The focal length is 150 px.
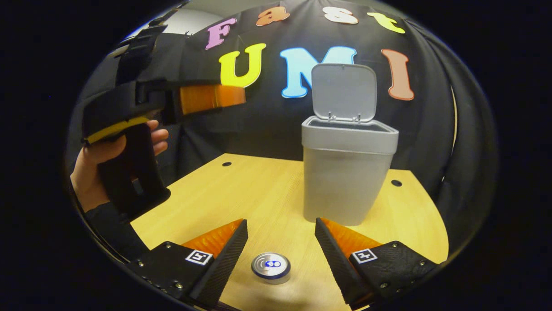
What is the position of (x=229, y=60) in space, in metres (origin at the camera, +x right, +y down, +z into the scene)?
(-0.263, -0.594, 0.596)

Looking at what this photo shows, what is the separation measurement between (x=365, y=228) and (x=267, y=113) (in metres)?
0.65

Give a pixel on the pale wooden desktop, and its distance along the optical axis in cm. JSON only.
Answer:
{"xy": [261, 191], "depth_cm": 49.6}

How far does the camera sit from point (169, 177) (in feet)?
2.61

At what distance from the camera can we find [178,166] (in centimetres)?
82.2

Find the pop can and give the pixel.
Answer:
[271,266]

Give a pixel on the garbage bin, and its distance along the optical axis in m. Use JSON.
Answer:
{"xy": [347, 173], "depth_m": 0.245}

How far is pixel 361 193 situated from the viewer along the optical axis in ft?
0.83

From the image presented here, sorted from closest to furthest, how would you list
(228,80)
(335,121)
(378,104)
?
(335,121)
(378,104)
(228,80)

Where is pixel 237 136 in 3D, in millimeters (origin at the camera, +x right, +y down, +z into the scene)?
(-217, -123, 778)

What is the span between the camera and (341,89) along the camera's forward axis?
337 millimetres

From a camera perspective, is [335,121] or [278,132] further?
[278,132]

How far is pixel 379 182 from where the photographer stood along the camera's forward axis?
0.748 feet

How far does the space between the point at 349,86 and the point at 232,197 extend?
21.47 inches

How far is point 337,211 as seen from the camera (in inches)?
11.68

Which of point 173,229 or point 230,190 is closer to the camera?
point 173,229

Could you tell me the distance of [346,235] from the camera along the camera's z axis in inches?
3.67

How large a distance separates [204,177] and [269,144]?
375 millimetres

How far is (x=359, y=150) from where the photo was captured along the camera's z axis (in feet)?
0.70

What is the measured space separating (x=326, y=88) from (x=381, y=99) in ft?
1.03
